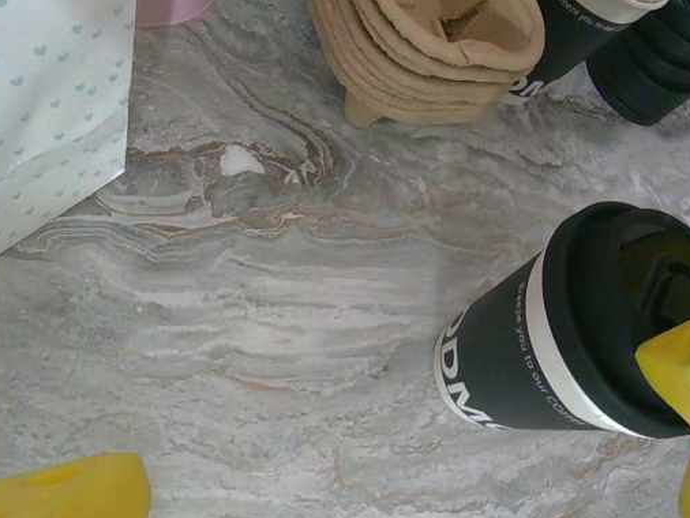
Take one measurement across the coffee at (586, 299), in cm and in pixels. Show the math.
True span: about 8.3 cm
Edge pixels: (578, 429), (592, 205)
Span in the image = sqrt((592 - 578)^2 + (429 - 205)^2) = 224 px
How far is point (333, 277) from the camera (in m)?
0.271
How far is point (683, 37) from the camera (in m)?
0.375
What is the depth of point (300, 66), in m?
0.308
